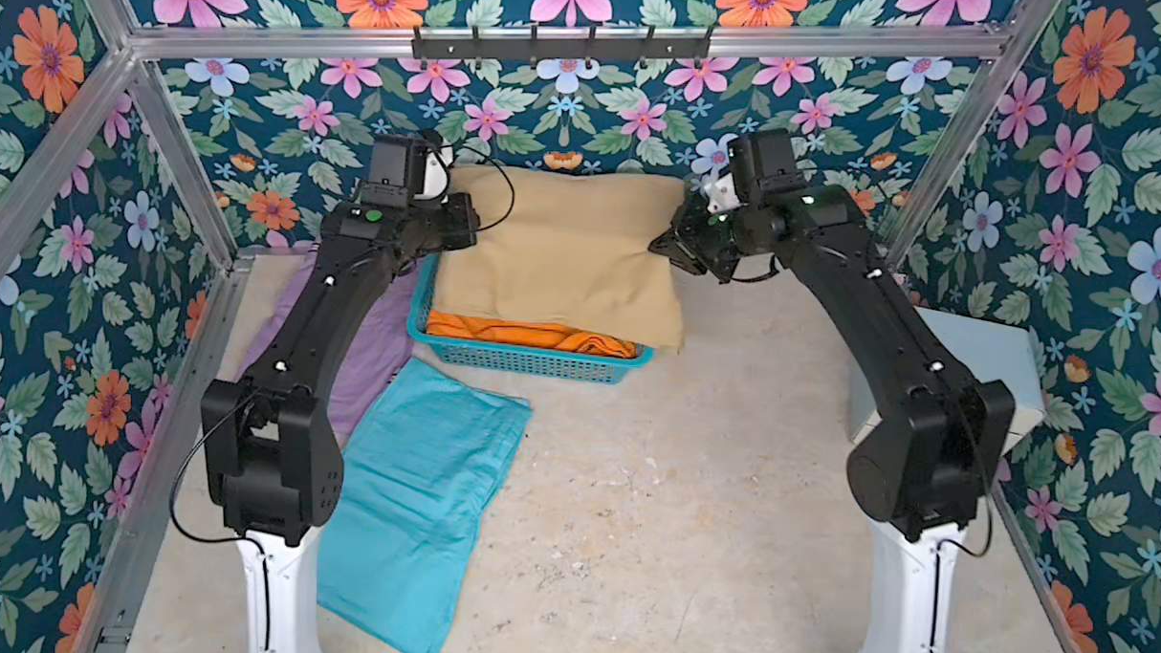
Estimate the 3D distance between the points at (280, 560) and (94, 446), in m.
0.496
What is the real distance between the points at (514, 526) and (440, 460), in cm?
13.4
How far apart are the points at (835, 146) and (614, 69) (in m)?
0.388
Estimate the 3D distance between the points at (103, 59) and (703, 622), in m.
1.047
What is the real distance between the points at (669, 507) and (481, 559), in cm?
25.9
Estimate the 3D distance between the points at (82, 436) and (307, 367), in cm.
53.0
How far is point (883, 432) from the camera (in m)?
0.555
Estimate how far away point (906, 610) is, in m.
0.608
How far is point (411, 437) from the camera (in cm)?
98.2
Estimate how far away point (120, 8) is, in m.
0.912
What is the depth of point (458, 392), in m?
1.023
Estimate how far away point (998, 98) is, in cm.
99.7
